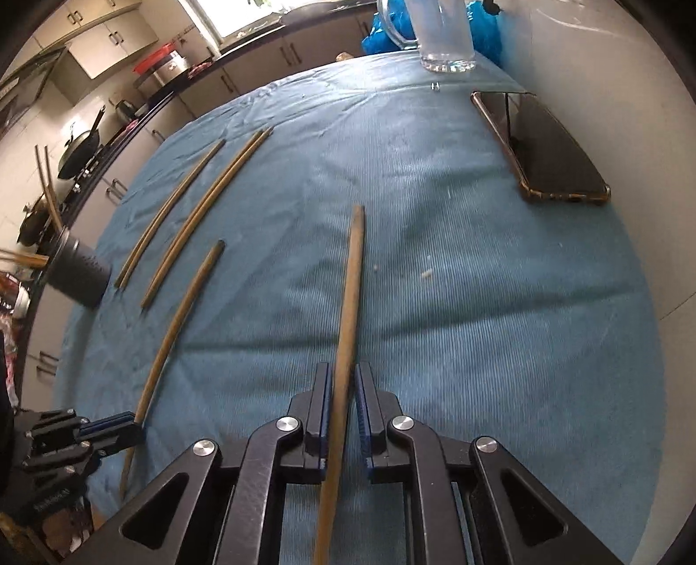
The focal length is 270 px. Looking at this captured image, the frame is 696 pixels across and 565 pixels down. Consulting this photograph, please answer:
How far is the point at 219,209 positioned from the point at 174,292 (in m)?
0.088

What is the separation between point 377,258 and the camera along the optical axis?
0.154 m

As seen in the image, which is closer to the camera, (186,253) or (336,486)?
(336,486)

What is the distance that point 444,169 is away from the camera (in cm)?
17.4

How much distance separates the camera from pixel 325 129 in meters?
0.243

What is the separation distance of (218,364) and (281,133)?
0.252 meters

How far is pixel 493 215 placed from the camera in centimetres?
14.6

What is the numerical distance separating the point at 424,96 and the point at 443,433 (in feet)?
0.991

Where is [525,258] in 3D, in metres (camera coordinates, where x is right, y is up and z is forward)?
(0.098, 0.015, 0.127)

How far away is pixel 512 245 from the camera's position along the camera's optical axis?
0.437ft

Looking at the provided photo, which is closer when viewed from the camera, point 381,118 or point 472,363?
point 472,363

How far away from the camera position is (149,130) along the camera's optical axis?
3.112ft

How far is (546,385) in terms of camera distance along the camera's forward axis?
0.093 meters

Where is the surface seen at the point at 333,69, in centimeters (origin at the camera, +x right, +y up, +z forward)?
(-2.0, 36.3, 35.4)

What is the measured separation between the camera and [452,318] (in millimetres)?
125

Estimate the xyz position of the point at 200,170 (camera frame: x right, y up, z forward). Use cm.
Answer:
(-19.0, 14.9, 29.5)

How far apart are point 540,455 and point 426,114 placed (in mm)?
271

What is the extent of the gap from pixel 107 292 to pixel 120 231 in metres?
0.128

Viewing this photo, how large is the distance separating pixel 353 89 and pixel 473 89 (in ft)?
0.480

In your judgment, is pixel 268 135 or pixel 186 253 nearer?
pixel 186 253

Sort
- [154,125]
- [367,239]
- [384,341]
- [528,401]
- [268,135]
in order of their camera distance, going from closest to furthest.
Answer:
[528,401], [384,341], [367,239], [268,135], [154,125]

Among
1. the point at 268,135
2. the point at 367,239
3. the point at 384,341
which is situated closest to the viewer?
the point at 384,341

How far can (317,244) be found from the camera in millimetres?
171
